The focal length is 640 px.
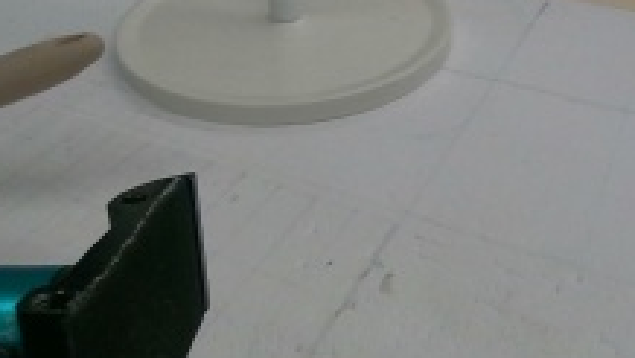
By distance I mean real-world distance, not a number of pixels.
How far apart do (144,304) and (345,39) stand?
1.018 feet

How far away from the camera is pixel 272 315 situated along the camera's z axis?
23.5 cm

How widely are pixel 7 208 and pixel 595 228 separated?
25.6cm

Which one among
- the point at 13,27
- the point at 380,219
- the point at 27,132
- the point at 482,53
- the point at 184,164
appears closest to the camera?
the point at 380,219

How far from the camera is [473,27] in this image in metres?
0.406

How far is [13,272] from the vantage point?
0.081m

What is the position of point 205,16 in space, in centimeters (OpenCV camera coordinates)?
(-7.0, -10.4, 41.2)

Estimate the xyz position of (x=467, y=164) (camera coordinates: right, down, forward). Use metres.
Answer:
(0.072, -0.007, 0.296)

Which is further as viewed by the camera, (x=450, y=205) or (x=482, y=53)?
(x=482, y=53)

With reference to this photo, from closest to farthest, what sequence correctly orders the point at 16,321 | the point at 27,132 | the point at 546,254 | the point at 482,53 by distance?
1. the point at 16,321
2. the point at 546,254
3. the point at 27,132
4. the point at 482,53

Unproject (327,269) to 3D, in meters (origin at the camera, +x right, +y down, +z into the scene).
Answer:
(0.005, 0.036, 0.251)

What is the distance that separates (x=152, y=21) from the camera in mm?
410

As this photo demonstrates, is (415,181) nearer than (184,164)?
Yes

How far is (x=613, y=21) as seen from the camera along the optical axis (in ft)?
1.325

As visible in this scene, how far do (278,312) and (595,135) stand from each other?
18.5 centimetres

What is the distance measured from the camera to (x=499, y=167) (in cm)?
29.4

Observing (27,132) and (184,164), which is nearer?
(184,164)

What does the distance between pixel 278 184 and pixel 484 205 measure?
0.307ft

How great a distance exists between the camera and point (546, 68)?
1.183 feet

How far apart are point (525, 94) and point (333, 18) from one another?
131 mm

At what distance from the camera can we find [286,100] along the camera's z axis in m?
0.329

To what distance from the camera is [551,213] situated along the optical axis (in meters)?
0.267
